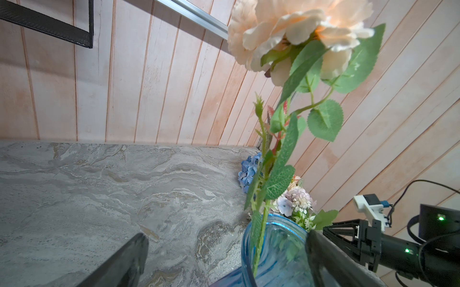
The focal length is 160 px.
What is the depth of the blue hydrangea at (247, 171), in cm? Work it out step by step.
Physical size ≈ 10.9 cm
Edge pixels: (242, 189), (252, 157)
Apparent size = √((252 - 242)² + (189 - 157)²) = 34 px
Depth = focal length × physical size / apparent size = 160 × 10.9 / 34 = 51.3 cm
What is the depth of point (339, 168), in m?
0.65
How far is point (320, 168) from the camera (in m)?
0.70
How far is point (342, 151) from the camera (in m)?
0.64
